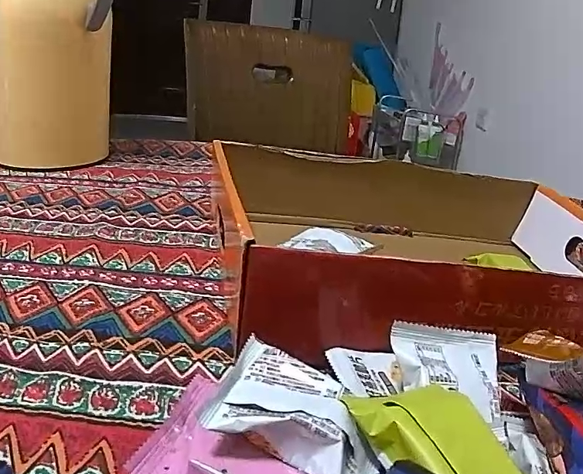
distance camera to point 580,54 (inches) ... 54.8
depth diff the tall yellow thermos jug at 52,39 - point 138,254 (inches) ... 5.0
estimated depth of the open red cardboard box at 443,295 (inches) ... 11.9
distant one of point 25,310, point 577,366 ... point 25,310
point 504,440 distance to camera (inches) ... 9.3
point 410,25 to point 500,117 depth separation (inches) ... 37.9
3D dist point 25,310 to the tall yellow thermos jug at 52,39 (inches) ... 13.7
